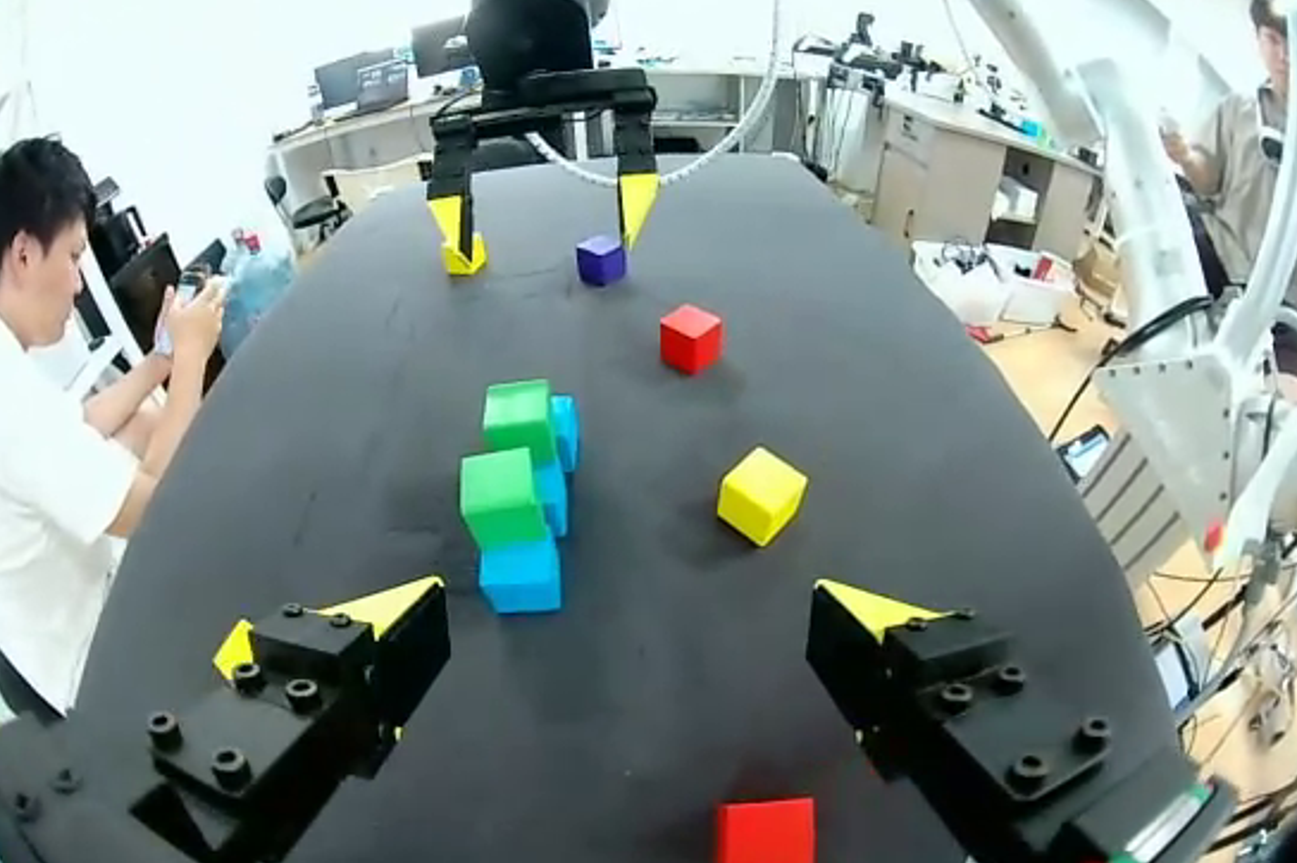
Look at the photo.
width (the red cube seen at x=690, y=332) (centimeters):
4.0
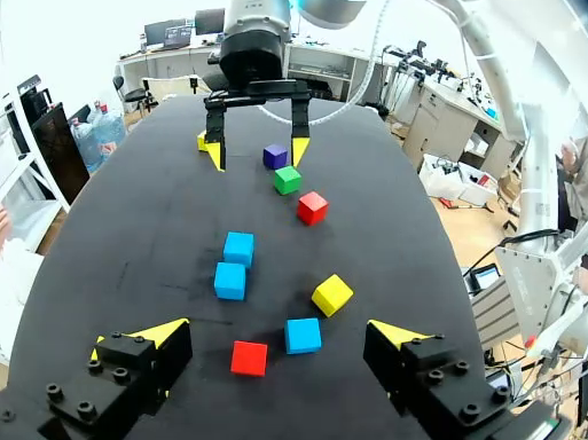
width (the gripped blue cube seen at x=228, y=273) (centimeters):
3.2
